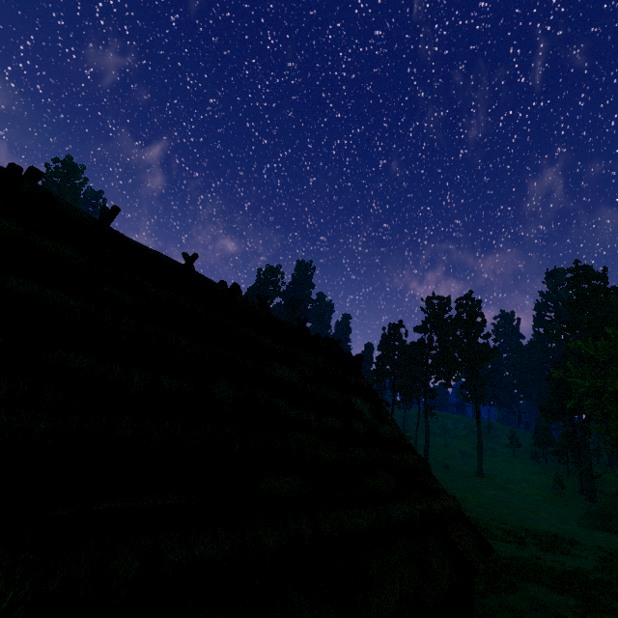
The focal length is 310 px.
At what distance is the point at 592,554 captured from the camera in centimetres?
2191

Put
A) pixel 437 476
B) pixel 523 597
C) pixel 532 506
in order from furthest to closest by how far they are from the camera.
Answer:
pixel 437 476, pixel 532 506, pixel 523 597

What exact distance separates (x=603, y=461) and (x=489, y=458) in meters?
29.9

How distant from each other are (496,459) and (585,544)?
5582 cm

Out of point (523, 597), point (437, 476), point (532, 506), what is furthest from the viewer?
point (437, 476)

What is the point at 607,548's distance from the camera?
25016 mm

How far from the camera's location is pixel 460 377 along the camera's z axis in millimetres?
66438

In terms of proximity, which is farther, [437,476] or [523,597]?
[437,476]

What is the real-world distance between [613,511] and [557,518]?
17.0 feet

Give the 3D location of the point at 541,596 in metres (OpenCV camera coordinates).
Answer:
(8.96, 11.08, 11.92)

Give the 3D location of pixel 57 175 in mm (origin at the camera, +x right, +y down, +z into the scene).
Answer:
(-64209, -34138, 78875)

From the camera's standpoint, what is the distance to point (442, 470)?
59250 millimetres

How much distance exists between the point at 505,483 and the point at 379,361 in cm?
3198

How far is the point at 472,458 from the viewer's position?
7475 centimetres

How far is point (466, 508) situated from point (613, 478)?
54302 millimetres

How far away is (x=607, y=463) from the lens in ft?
247

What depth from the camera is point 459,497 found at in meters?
35.8

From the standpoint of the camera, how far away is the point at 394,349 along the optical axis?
232ft

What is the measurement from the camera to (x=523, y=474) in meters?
62.8

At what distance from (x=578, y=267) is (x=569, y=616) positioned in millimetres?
67943

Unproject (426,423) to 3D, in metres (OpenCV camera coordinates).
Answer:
(23.11, 22.54, 60.88)

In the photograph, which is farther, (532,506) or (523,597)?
(532,506)
